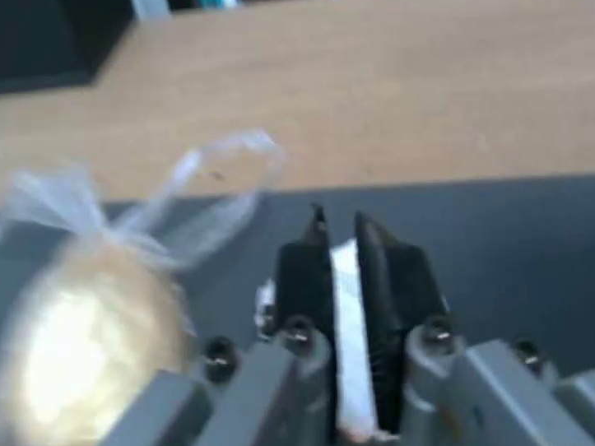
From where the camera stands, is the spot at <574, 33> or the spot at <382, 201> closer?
The spot at <382, 201>

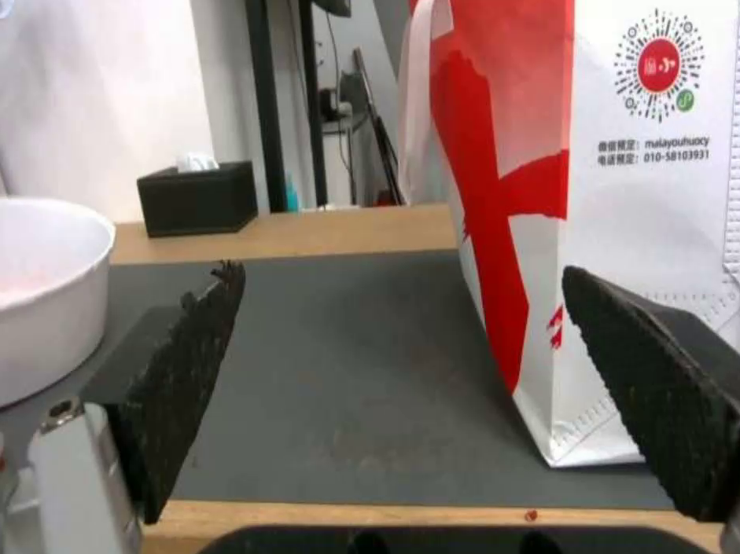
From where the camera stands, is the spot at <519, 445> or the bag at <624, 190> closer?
The bag at <624, 190>

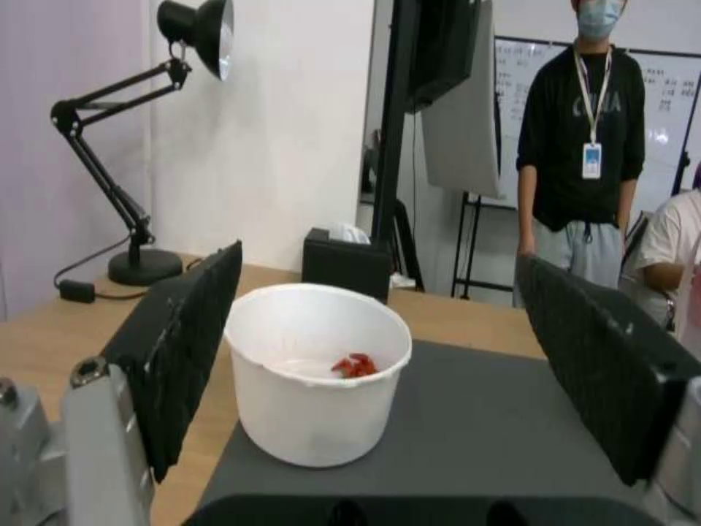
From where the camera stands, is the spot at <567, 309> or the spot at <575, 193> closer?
The spot at <567, 309>

